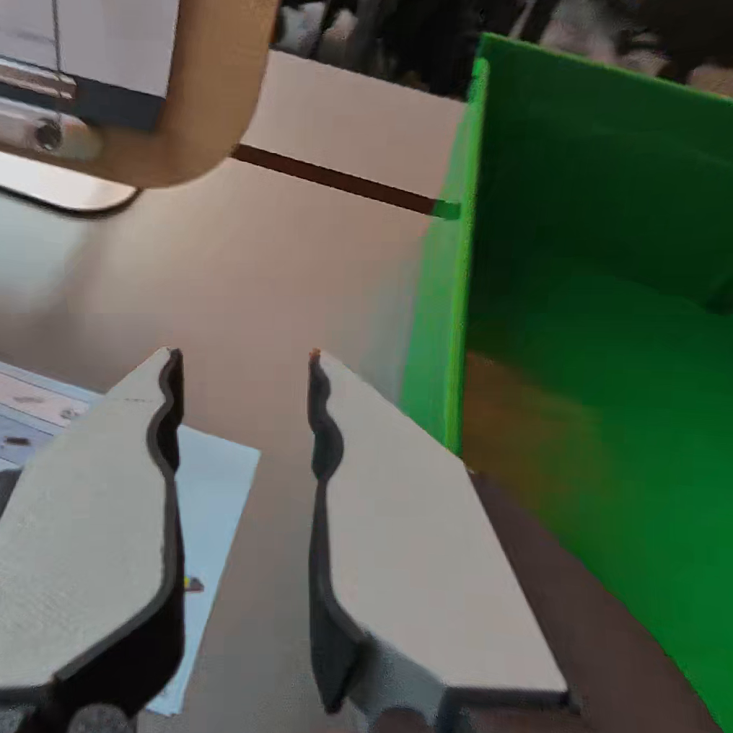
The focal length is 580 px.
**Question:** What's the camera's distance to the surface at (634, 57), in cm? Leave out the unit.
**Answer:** 267.0

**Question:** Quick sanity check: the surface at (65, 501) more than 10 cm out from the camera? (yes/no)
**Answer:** no

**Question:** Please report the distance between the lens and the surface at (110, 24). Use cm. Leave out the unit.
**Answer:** 22.5

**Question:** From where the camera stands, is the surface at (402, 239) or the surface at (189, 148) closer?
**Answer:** surface at (189, 148)

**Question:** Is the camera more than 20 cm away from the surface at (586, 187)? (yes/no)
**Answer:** yes

